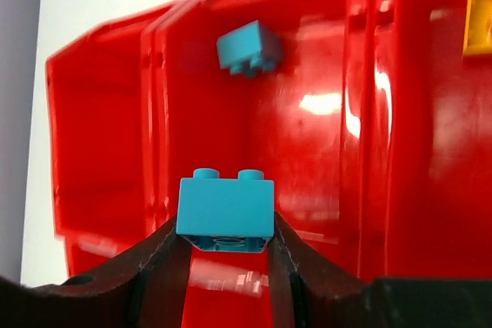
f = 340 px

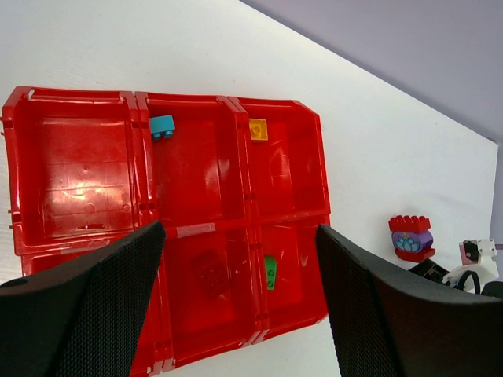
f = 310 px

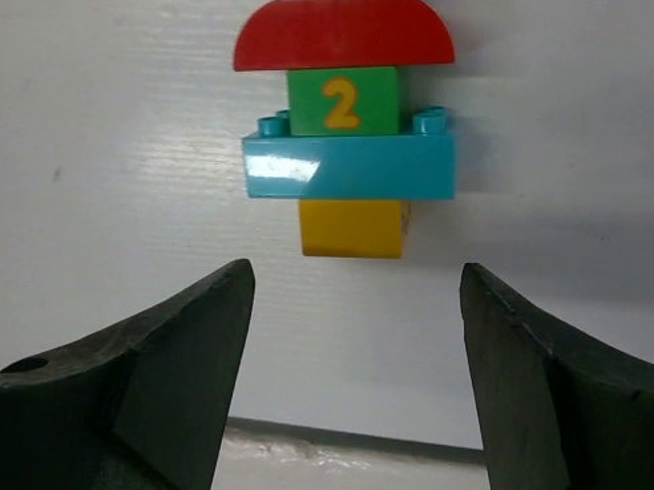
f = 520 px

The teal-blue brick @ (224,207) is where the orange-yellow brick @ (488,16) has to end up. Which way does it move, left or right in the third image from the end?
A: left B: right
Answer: A
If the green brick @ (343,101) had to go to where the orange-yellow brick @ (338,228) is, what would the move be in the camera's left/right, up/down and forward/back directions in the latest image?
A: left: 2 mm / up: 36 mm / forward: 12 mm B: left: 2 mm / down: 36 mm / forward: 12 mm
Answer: B
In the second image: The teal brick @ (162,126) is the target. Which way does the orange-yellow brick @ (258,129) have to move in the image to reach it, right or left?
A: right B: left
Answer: B
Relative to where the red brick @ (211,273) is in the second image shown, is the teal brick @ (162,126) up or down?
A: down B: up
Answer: B
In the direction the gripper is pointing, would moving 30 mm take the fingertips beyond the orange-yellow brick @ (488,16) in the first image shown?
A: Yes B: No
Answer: B
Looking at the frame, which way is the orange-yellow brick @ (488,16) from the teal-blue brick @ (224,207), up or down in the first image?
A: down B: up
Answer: B
